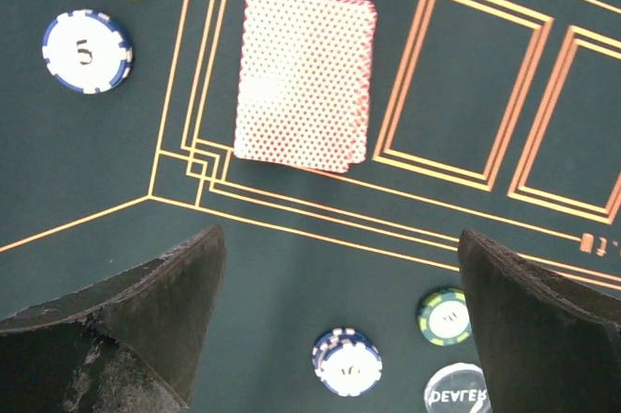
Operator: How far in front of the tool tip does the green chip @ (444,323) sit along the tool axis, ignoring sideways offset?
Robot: 2.1cm
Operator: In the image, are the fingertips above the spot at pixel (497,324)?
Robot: yes
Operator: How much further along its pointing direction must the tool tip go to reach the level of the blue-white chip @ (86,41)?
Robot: 10.8cm
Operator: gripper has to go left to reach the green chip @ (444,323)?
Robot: no
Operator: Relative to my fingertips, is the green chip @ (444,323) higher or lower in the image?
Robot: lower
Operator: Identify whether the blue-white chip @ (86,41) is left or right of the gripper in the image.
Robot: left
